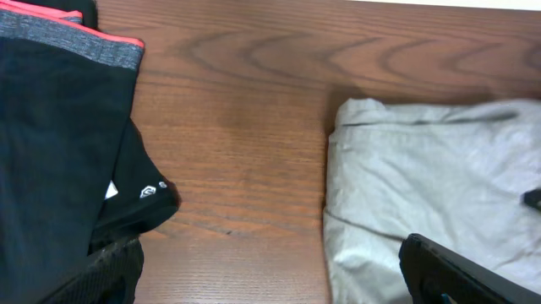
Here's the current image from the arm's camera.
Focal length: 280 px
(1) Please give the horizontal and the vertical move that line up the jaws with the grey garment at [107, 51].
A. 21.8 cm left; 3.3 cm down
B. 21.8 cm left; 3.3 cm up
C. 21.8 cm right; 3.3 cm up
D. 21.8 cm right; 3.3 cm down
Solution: B
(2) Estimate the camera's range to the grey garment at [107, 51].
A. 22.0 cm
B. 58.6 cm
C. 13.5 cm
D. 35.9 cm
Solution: D
